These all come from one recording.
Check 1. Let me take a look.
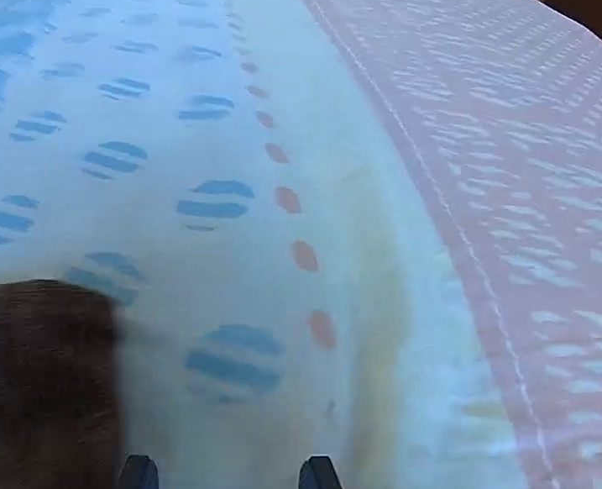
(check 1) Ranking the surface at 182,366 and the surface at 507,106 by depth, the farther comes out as the surface at 507,106.
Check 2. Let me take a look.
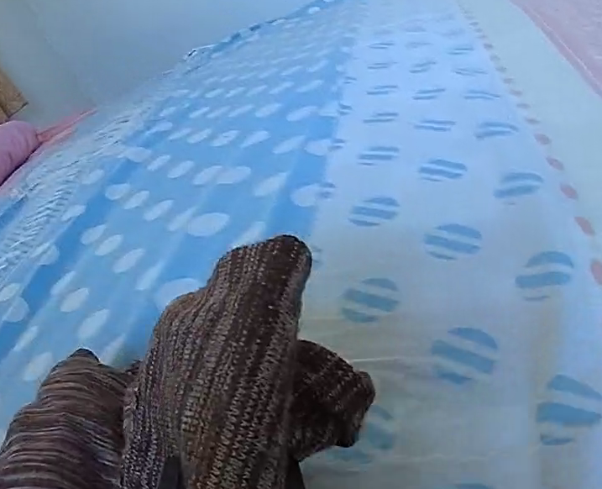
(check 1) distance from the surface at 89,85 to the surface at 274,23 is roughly 6.3 inches
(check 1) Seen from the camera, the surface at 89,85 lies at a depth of 11.3 inches.
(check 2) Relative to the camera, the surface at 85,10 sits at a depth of 79.6 inches.
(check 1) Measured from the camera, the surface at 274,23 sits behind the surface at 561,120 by 2.7 inches.
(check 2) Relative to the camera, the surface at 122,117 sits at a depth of 37.9 inches.
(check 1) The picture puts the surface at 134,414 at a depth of 5.3 inches.
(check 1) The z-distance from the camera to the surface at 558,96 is 13.6 inches.
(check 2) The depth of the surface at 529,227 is 9.8 inches.
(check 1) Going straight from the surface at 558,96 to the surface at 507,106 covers 2.8 inches.
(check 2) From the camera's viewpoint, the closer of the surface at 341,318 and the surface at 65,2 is the surface at 341,318.
